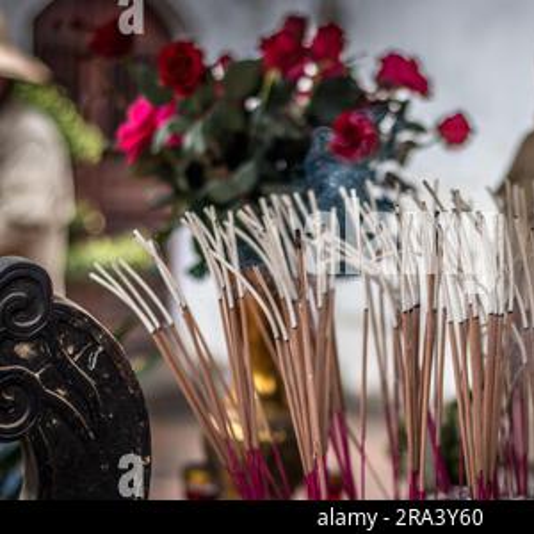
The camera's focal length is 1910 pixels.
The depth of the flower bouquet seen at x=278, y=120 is 6.0 feet.
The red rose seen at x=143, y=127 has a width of 0.2 feet.
